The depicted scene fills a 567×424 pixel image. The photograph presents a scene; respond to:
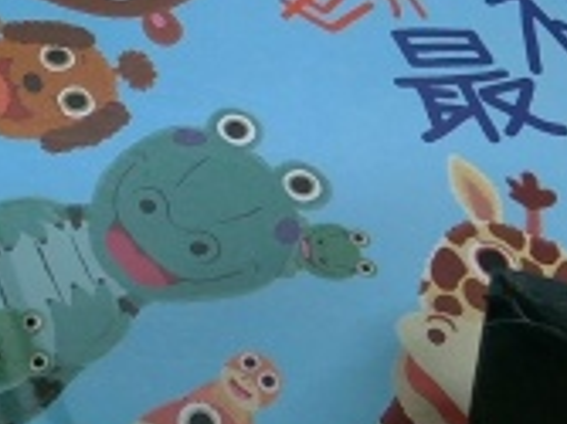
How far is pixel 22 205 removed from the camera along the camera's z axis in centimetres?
9.8

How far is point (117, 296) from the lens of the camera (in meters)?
0.094

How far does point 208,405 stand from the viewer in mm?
90

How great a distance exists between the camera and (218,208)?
10.6 centimetres

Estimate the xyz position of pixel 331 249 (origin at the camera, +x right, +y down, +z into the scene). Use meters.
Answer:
(0.006, 0.006, 0.108)

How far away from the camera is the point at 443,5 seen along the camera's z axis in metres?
0.156

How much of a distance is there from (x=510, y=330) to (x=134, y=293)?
0.046m

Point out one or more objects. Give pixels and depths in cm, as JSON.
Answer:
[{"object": "picture book", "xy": [314, 262], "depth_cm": 10.6}]

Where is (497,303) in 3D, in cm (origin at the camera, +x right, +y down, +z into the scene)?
(2.5, 1.1, 9.4)

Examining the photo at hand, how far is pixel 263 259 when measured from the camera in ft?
0.341

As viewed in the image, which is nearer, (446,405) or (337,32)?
(446,405)

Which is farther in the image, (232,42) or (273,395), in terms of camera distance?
(232,42)

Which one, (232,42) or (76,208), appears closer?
(76,208)

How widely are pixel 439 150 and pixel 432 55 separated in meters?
0.025

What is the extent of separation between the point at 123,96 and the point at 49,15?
22 millimetres

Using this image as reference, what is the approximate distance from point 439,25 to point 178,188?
7.1 cm

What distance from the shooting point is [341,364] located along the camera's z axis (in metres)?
0.099

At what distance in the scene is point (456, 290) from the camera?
111 mm
